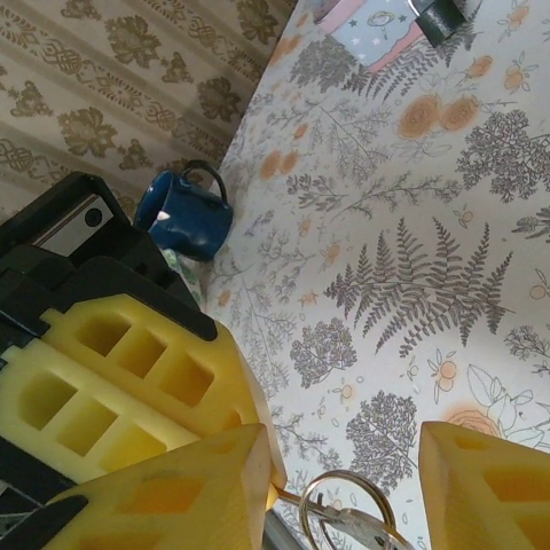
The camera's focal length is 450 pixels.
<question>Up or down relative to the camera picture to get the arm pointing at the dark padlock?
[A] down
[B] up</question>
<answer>B</answer>
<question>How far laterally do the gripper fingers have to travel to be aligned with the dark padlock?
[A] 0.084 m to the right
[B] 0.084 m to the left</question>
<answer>A</answer>
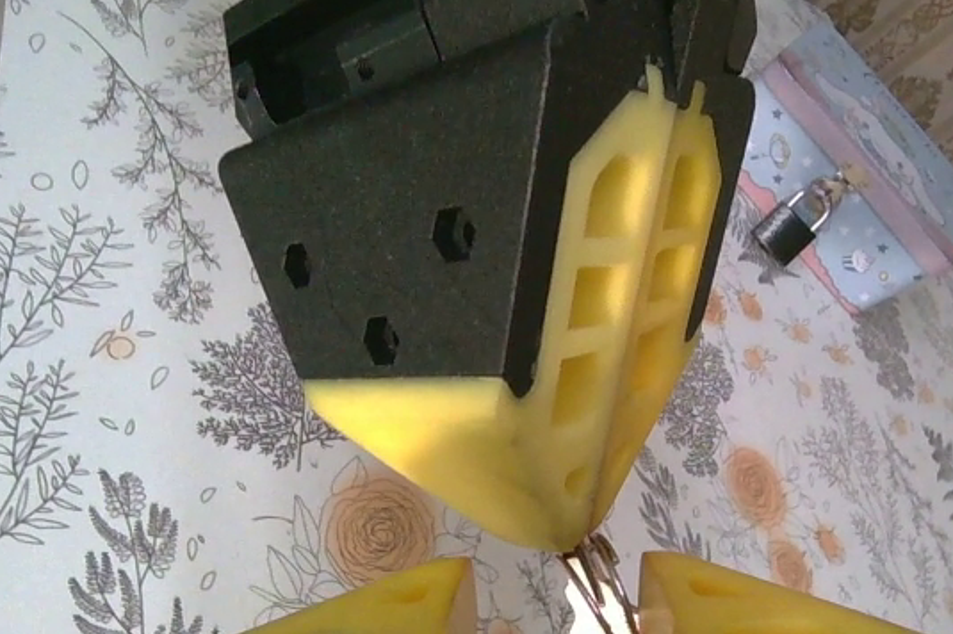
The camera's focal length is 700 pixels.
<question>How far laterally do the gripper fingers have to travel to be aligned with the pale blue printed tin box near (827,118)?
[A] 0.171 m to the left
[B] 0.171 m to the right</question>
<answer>B</answer>
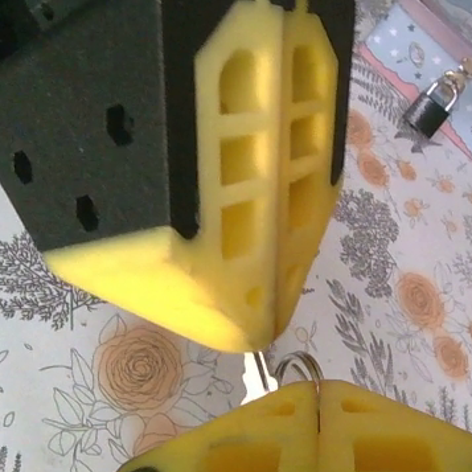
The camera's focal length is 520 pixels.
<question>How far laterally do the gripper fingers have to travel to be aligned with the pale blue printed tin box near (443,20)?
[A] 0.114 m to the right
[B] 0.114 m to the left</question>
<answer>A</answer>
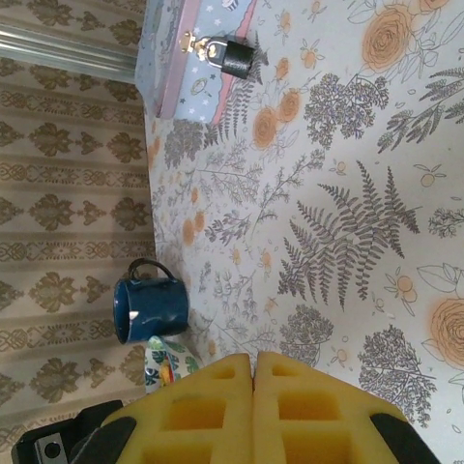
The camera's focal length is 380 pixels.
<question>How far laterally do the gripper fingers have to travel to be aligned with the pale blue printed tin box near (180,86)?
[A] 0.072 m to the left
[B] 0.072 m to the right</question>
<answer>A</answer>
